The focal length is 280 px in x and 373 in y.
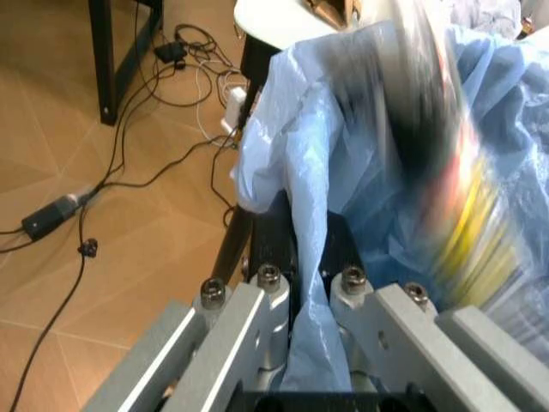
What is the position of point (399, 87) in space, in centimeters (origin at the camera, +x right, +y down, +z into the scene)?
(6.1, -4.3, 13.3)

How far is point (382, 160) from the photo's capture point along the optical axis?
0.456 feet

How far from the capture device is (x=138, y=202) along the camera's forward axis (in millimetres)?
1029

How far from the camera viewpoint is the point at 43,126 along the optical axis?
3.463 ft

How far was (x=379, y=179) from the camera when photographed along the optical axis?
14.3cm

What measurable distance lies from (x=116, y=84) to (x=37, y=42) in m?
0.43

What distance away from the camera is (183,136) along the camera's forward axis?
1.27 m

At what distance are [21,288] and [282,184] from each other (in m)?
0.98

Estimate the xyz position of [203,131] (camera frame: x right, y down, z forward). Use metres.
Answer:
(-0.332, -0.270, 1.331)

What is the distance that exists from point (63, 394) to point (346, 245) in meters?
0.88

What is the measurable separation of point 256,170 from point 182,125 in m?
1.27

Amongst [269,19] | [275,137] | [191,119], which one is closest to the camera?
[275,137]

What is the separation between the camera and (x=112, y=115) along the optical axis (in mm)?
1139

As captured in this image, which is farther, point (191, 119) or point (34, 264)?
point (191, 119)

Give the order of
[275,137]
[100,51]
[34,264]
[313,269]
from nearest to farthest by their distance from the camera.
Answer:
[313,269], [275,137], [34,264], [100,51]

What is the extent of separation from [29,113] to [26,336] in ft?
2.25

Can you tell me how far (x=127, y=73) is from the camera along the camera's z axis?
1.26 m

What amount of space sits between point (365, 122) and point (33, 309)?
97.9cm

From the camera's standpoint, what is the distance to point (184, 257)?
0.98m

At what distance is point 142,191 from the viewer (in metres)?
1.06

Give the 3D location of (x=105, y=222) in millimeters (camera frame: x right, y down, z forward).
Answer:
(-578, 41, 949)

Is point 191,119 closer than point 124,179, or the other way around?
point 124,179
